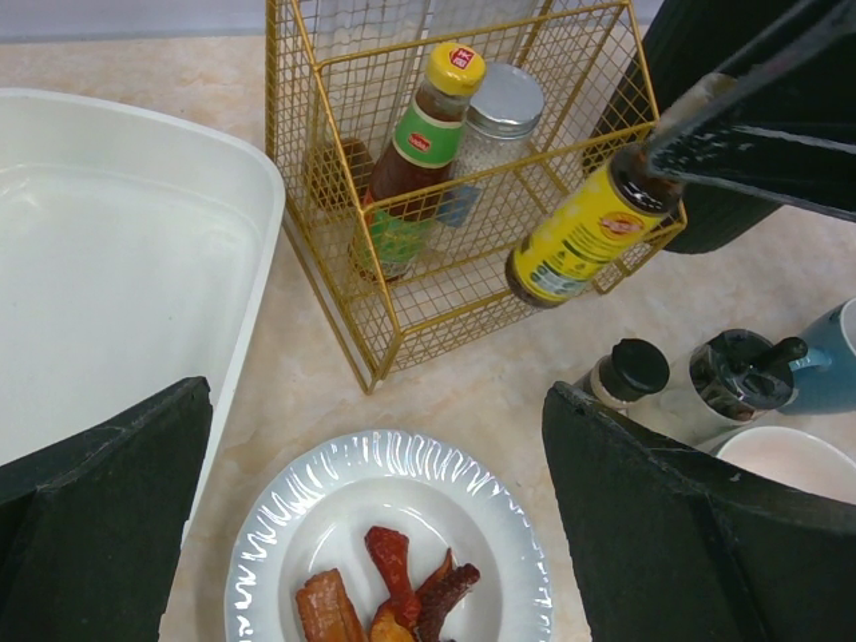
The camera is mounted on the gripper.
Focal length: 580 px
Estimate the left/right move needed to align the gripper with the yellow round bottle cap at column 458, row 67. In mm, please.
47 millimetres right
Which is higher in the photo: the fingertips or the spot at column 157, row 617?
The fingertips
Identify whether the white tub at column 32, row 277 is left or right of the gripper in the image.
Left
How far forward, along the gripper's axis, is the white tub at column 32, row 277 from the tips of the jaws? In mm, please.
240 millimetres
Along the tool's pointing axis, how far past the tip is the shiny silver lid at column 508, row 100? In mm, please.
265 millimetres
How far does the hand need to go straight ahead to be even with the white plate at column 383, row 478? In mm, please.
95 millimetres
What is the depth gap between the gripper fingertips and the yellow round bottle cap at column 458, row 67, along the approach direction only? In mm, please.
226 millimetres
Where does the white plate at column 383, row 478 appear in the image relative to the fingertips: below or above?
Below
